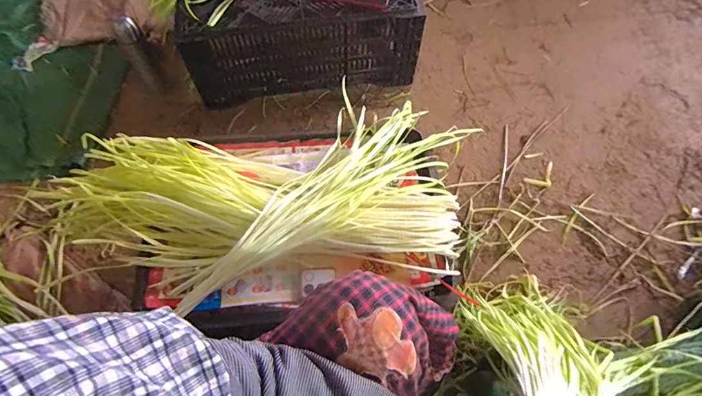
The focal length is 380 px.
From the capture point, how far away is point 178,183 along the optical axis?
59.9 centimetres

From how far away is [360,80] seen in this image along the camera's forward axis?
110.1 cm

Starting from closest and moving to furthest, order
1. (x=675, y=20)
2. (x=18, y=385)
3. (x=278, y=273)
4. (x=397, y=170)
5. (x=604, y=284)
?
(x=18, y=385)
(x=278, y=273)
(x=397, y=170)
(x=604, y=284)
(x=675, y=20)

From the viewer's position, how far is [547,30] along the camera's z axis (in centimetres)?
127.0

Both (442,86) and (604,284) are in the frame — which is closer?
(604,284)

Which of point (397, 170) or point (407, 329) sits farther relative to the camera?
point (397, 170)

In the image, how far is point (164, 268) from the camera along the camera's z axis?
57.6 centimetres

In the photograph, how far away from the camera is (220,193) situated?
60.0 centimetres

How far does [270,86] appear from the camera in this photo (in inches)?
41.92

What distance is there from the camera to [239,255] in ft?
1.750

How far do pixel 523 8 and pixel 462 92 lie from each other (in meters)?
0.479

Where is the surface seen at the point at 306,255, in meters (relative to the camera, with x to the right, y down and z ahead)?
(-0.067, 0.087, 0.583)

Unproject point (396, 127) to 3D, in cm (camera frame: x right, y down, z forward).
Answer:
(8.2, -12.7, 69.4)

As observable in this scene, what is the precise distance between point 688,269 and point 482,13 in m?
0.958

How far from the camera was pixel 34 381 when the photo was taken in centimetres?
16.5

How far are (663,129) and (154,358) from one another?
1345 millimetres

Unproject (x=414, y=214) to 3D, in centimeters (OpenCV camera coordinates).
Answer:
(9.8, 2.5, 59.1)

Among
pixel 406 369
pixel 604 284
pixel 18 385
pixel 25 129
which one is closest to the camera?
pixel 18 385

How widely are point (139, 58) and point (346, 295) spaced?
3.730ft

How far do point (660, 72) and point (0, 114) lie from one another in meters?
1.971

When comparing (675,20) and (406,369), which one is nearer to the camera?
(406,369)

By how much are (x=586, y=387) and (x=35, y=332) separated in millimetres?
571

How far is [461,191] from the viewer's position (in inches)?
37.52
